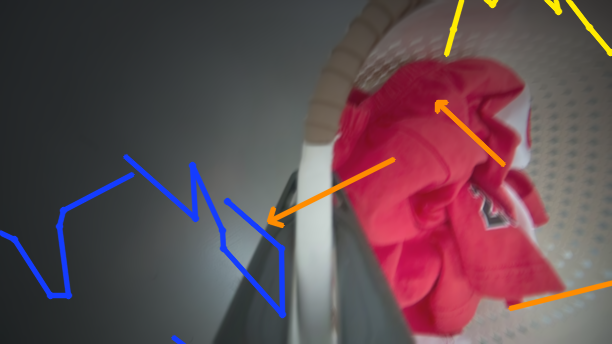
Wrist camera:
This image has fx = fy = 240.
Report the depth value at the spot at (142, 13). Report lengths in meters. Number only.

0.179

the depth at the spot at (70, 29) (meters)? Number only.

0.172

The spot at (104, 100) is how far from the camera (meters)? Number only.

0.185

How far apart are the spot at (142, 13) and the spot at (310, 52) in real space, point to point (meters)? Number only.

0.138

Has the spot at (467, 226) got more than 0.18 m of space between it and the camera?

no

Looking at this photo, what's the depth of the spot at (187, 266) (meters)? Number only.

0.219

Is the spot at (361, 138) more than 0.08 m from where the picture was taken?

yes

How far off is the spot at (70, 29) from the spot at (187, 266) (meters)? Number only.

0.221

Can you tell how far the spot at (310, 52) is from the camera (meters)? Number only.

0.205

